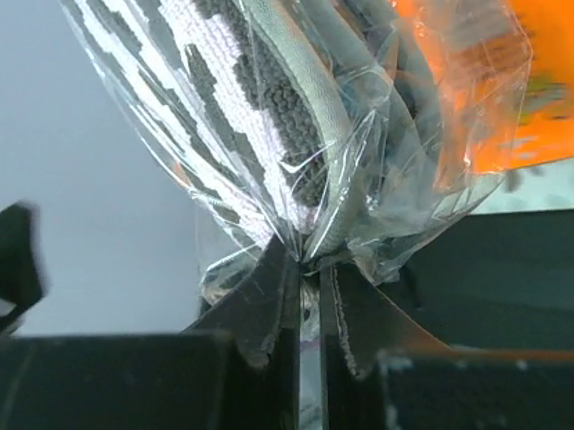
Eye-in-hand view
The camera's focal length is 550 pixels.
far object the spot at (4, 415) vs the spot at (216, 315)	the spot at (216, 315)
distance from the spot at (555, 260) to the spot at (4, 415)	34.0 cm
closer: the spot at (231, 140) or the spot at (325, 307)	the spot at (325, 307)
less depth (the spot at (555, 260) vs the spot at (397, 118))	the spot at (397, 118)
the spot at (571, 293) depth estimate	32.1 cm
distance between the spot at (325, 307) and the spot at (571, 293)	28.1 cm
